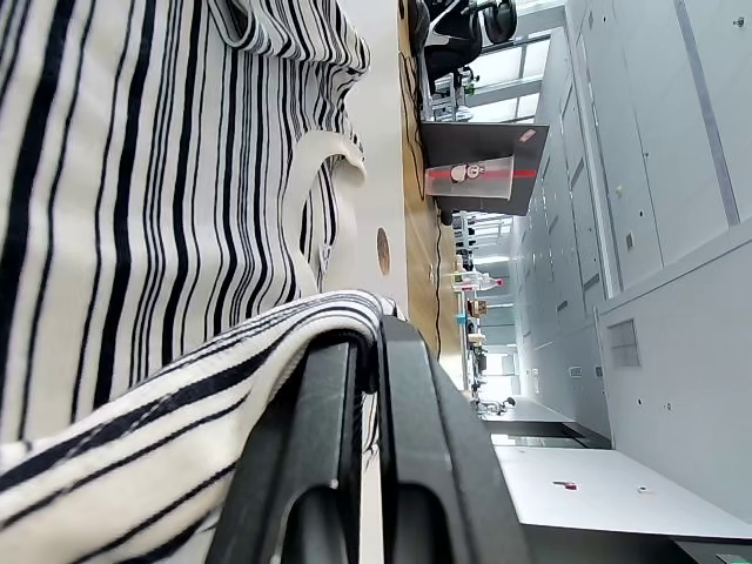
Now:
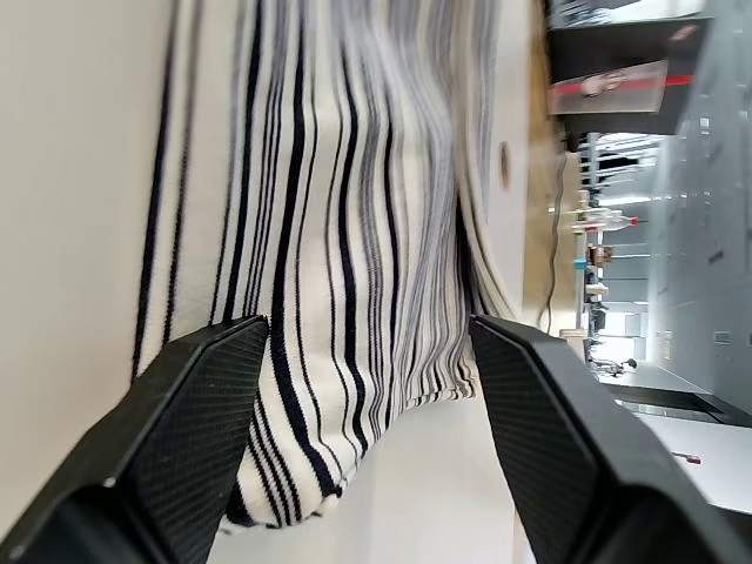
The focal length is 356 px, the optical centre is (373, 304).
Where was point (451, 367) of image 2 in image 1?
hidden
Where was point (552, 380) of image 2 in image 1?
on the gripper
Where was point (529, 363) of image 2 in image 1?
on the gripper
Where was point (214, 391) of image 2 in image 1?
on the gripper
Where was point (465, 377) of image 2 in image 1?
hidden
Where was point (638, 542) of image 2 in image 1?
on the gripper
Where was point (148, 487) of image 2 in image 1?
on the gripper
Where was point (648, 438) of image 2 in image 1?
on the gripper
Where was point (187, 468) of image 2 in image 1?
on the gripper
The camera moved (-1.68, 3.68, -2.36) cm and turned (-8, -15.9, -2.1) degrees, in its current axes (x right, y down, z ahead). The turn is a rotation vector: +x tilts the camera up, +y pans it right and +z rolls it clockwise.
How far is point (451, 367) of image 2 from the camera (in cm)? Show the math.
Match in image 1: hidden, so can't triangulate
Depth ≈ 23.2 cm
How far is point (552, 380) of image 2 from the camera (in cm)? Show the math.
Match in image 1: it moves with the camera, so can't triangulate
Depth ≈ 6.1 cm
